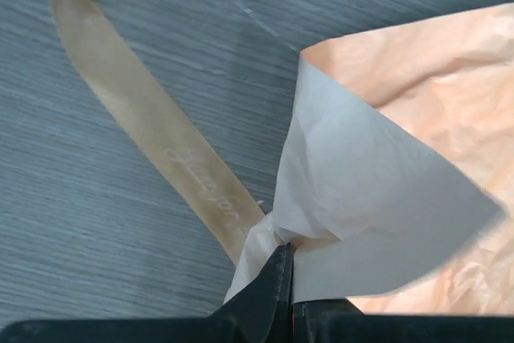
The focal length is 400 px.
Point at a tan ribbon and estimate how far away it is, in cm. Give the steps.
Position in the image: (139, 105)
Opposite edges: (129, 135), (173, 100)
Size in the image = √((173 - 129)² + (135 - 100)²) = 56 px
Real size ≈ 2.5 cm
Depth = focal length × real size / size in the image = 400 × 2.5 / 56 = 17.9 cm
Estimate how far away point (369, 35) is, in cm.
17.5
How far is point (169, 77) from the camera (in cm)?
17.6
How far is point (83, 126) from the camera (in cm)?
17.6
